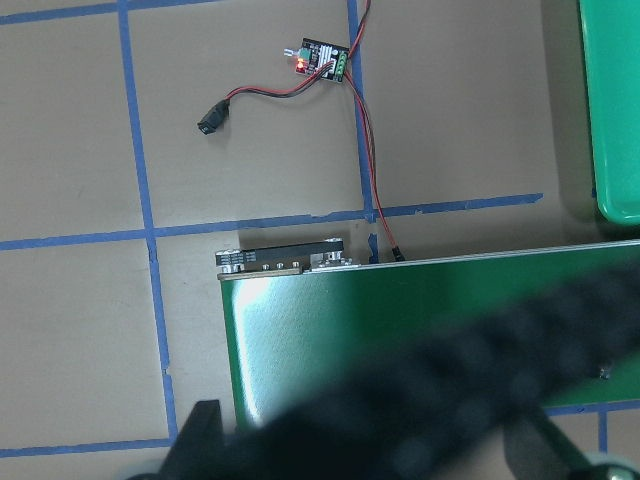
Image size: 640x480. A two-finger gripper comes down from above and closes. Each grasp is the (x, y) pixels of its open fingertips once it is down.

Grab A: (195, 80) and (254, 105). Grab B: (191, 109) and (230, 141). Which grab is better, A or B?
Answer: B

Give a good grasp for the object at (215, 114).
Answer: [[203, 105], [231, 129]]

